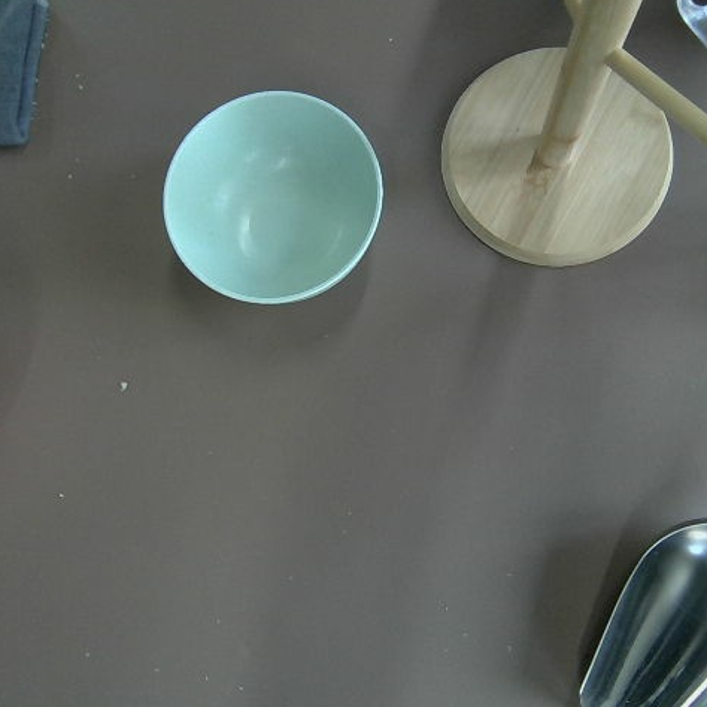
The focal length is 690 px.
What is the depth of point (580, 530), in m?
0.425
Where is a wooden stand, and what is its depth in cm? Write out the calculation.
Pixel: (560, 176)
Edge pixels: (516, 56), (642, 228)
Apparent span = √((642 - 516)² + (228 - 56)²) = 213 px
Physical span ≈ 14.4 cm
Depth = focal length · physical span / apparent span = 690 · 14.4 / 213 = 46.6 cm
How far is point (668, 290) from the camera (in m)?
0.444
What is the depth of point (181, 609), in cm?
43.6
